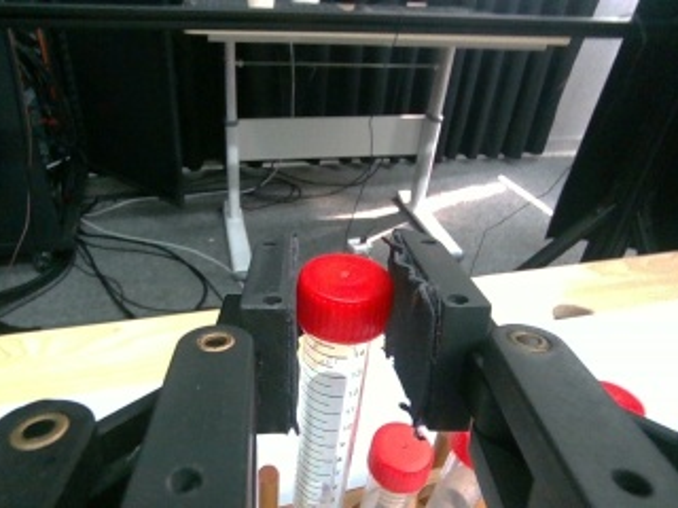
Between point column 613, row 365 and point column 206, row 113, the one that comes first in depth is point column 613, row 365.
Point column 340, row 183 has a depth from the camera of 7 feet.
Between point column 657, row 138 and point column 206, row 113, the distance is 5 feet.
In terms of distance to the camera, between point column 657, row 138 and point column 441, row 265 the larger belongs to point column 657, row 138.
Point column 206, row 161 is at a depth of 7 feet.
